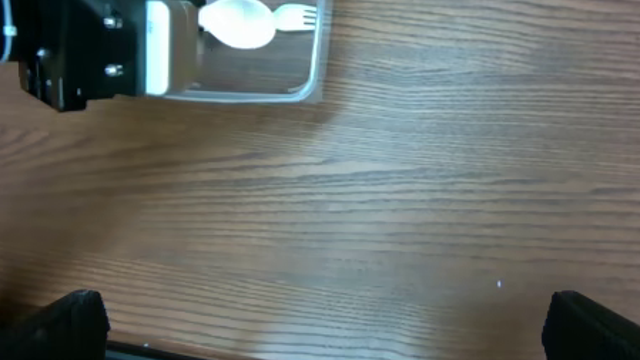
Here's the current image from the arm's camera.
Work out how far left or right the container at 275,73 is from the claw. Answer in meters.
0.043 m to the left.

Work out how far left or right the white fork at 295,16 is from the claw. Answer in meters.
0.023 m to the left.

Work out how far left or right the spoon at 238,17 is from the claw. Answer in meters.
0.054 m to the left.

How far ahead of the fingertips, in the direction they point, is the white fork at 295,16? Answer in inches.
About 14.4 in.

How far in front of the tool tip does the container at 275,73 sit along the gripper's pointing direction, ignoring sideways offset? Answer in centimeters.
About 36.2 cm.

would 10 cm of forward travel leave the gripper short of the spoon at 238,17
Yep.

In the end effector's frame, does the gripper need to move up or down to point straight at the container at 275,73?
Down.

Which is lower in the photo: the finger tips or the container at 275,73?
The finger tips.

